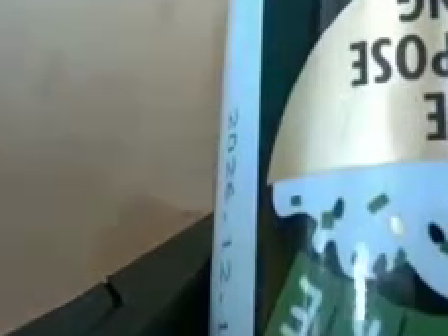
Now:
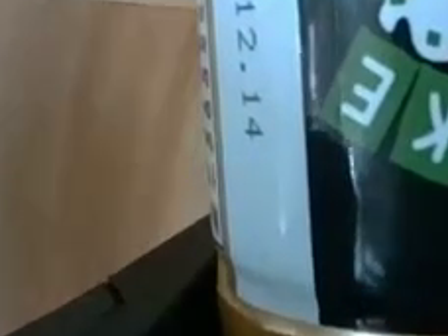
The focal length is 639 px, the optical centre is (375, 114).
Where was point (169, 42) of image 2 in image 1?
hidden
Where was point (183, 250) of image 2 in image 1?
on the gripper
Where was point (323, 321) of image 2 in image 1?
out of view
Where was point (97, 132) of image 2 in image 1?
hidden
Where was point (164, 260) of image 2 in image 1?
on the gripper
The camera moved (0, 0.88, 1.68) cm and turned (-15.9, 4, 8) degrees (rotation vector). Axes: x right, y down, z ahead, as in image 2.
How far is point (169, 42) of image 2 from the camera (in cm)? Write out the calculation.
In image 1: hidden, so can't triangulate
Depth by eye ≈ 10.3 cm
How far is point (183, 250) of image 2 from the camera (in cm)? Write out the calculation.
In image 1: it moves with the camera, so can't triangulate
Depth by eye ≈ 8.4 cm
